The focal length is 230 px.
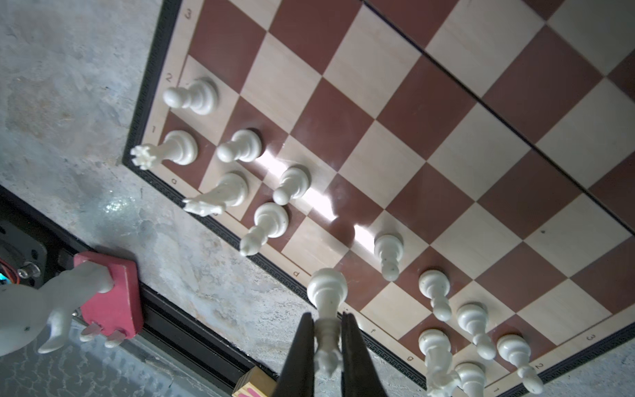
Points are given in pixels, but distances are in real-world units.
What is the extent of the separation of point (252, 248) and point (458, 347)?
0.451 feet

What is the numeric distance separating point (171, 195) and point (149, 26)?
0.09 meters

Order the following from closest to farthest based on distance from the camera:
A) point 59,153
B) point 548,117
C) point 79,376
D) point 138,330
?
point 548,117
point 59,153
point 138,330
point 79,376

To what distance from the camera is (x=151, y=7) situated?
0.421 feet

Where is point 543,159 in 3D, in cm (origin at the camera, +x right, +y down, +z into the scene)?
(10.0, -1.6, 9.9)

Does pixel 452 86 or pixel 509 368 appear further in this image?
pixel 509 368

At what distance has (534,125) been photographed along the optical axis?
95mm

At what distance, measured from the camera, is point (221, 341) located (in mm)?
212

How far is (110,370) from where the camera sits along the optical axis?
0.26 m

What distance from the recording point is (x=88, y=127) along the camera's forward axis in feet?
0.54

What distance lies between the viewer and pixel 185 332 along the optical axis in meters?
0.22

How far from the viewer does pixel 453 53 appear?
0.09 m

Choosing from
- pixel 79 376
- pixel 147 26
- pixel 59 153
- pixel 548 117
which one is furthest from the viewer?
pixel 79 376

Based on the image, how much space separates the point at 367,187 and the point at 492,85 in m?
0.07

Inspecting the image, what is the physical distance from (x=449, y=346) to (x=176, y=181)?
0.19m

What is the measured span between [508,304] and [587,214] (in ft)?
0.18

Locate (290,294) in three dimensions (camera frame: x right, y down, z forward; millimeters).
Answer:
(-20, 67, 178)

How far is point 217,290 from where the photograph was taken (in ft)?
0.63

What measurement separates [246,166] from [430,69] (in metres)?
0.10

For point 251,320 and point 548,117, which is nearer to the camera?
point 548,117

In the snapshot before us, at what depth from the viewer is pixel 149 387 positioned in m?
0.25

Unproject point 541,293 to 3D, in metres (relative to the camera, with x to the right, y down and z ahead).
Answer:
(0.119, 0.047, 0.119)
